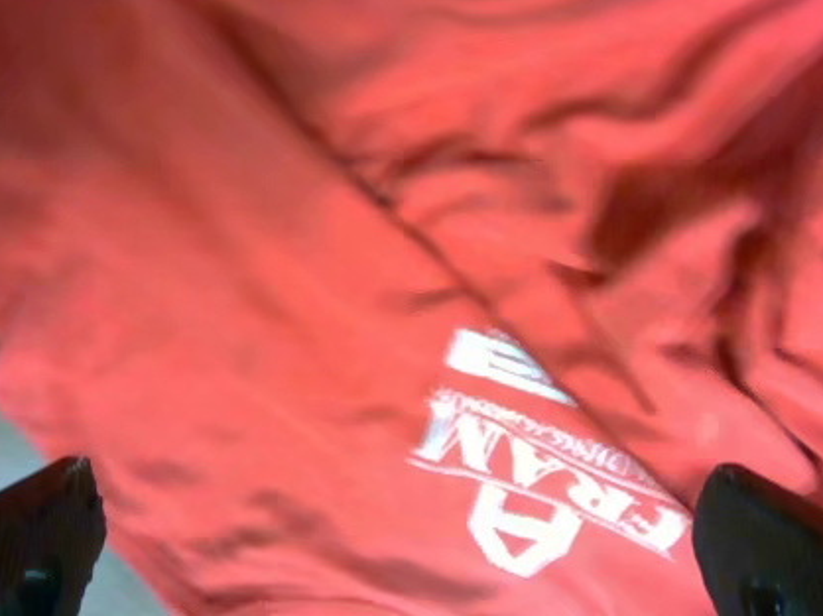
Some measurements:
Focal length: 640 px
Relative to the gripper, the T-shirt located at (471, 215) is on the right.
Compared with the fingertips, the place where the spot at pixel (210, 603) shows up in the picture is lower.
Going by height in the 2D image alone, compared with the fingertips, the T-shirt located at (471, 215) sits higher.
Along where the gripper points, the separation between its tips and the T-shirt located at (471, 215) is 0.156 m.
